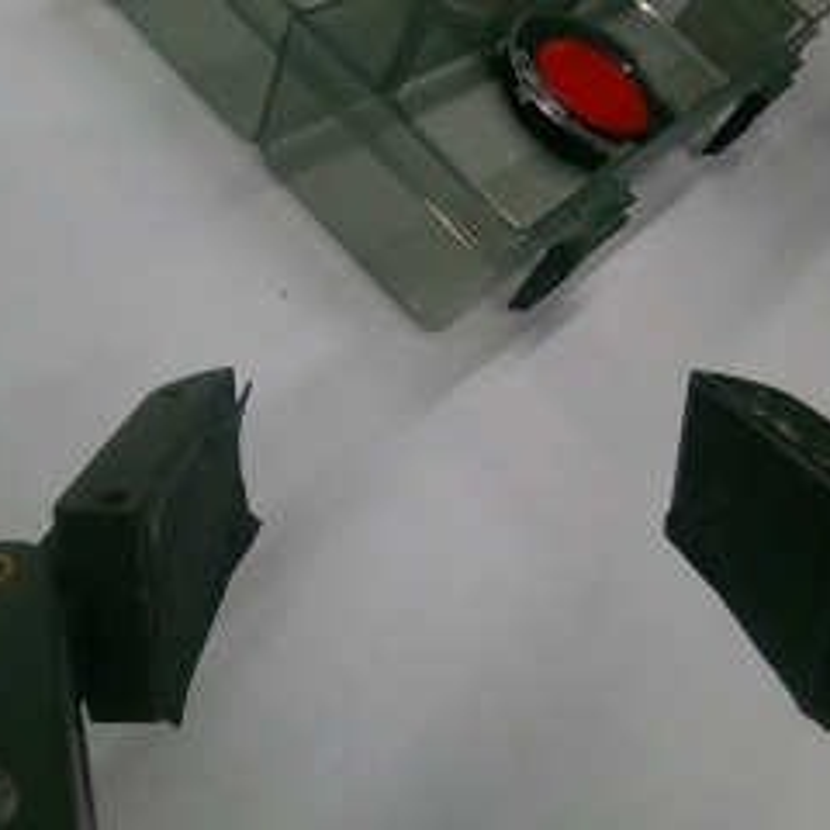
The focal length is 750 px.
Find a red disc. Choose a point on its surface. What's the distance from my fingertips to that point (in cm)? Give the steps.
Where the fingertips would meet: at (451, 428), depth ≈ 11.2 cm
Red disc: at (596, 88), depth ≈ 23.5 cm
Forward = object depth − fingertip depth = 23.5 − 11.2 = 12.3 cm
Right of the fingertips ≈ 5.7 cm
Down from the fingertips ≈ -10.5 cm
Distance = √(forward² + right² + down²) = √(12.3² + 5.7² + (-10.5)²) = 17.1 cm
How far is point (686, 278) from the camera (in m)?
0.23
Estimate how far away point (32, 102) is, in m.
0.17
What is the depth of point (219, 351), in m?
0.16
